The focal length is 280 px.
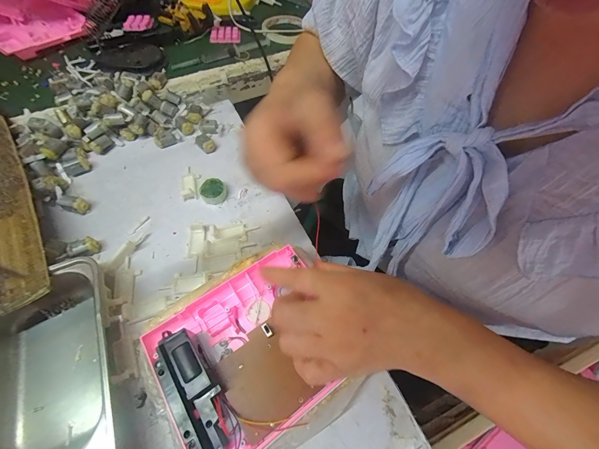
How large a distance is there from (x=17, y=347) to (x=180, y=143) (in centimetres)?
30.0

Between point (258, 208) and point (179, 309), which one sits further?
point (258, 208)

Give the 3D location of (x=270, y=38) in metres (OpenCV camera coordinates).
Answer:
(-0.057, -0.369, 0.548)

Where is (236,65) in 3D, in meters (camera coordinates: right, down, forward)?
(-0.112, -0.285, 0.498)

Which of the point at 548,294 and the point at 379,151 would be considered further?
the point at 379,151

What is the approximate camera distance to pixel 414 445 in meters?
0.25

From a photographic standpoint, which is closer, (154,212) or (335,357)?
(335,357)

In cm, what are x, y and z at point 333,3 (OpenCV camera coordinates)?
(3.5, -23.0, 28.8)

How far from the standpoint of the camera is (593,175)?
14.6 centimetres

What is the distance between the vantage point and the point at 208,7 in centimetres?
55.4

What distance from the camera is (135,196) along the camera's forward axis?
370mm

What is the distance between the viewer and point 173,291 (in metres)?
0.31

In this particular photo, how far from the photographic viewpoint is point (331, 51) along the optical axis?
311 millimetres

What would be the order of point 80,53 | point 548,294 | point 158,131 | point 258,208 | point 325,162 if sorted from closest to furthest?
1. point 325,162
2. point 548,294
3. point 258,208
4. point 158,131
5. point 80,53

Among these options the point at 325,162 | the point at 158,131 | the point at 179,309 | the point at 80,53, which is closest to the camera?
the point at 325,162

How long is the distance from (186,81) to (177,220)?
26.6 centimetres

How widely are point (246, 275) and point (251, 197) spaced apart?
128 millimetres

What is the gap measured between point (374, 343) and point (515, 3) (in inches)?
8.63

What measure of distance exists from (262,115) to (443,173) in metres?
0.15

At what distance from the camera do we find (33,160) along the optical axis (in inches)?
14.08

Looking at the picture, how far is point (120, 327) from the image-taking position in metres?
0.28

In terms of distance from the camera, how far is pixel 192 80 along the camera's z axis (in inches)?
18.55

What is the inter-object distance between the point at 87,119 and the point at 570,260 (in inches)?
21.66
